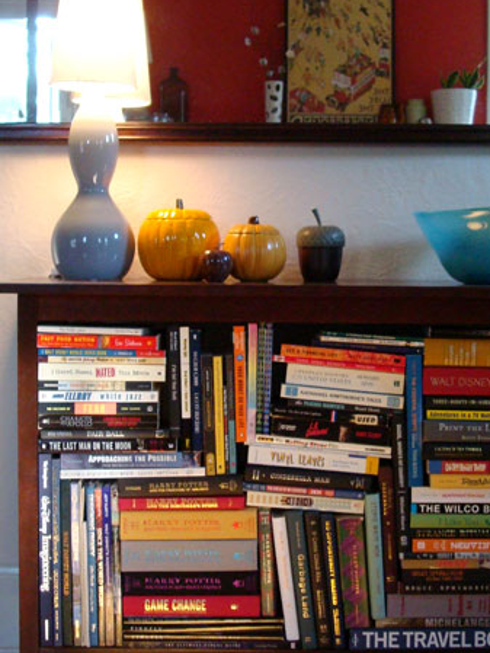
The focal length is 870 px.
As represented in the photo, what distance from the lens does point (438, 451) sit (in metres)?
1.67

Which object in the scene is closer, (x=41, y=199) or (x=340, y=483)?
(x=340, y=483)

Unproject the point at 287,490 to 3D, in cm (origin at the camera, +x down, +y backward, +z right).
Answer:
(31, -168, 8)

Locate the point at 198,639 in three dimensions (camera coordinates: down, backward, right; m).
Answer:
(0.60, -1.71, -0.09)

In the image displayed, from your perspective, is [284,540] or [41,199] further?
[41,199]

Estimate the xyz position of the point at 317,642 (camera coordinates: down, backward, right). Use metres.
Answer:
(0.61, -1.71, 0.14)

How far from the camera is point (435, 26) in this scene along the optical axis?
74.6 inches

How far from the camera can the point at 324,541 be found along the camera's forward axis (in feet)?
5.52

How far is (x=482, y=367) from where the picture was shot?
5.44 ft

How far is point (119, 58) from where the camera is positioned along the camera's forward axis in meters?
1.71

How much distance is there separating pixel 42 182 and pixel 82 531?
2.61ft

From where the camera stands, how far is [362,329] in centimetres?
172

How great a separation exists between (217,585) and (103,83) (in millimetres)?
997

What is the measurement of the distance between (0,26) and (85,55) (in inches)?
14.4

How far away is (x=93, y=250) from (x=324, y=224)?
0.54 m

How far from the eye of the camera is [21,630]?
1.75 m

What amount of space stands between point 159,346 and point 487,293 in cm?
63

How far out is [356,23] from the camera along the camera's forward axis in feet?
6.22

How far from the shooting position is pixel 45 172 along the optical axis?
2006mm

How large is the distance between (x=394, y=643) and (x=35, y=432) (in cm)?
80
